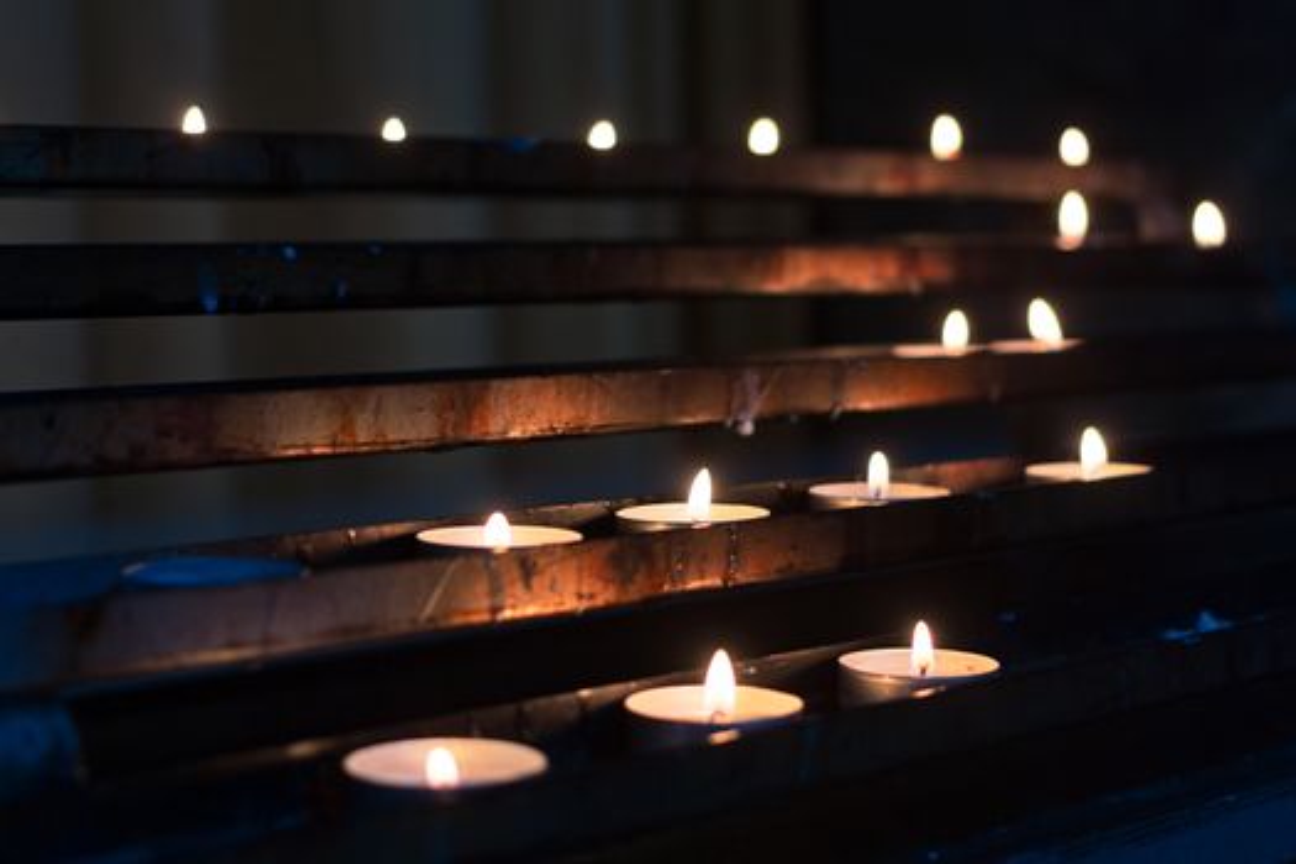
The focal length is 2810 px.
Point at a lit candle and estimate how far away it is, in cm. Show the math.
Pixel: (445, 764)
Edges: (344, 766), (546, 761)
Apparent size = sqrt((546 - 344)**2 + (766 - 761)**2) = 202 px
True size ~ 3.8 cm
Distance from the camera = focal length * true size / apparent size = 2810 * 3.8 / 202 = 52.9 cm
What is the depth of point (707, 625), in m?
0.595
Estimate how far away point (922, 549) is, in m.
0.633
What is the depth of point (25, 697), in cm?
51.5
